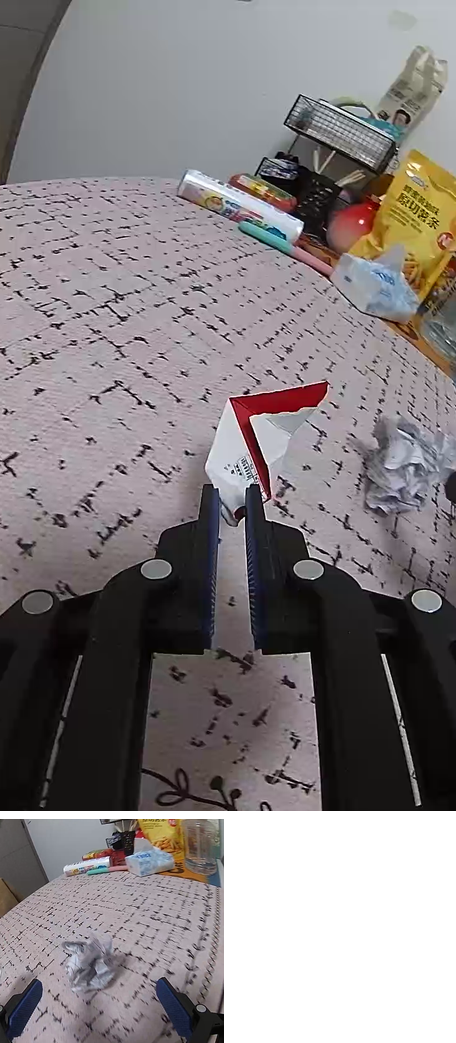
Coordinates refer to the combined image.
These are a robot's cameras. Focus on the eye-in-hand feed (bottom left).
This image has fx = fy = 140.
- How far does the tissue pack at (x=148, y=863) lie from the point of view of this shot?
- roughly 37.8 cm
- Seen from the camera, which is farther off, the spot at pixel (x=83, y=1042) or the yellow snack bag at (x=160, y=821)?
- the yellow snack bag at (x=160, y=821)
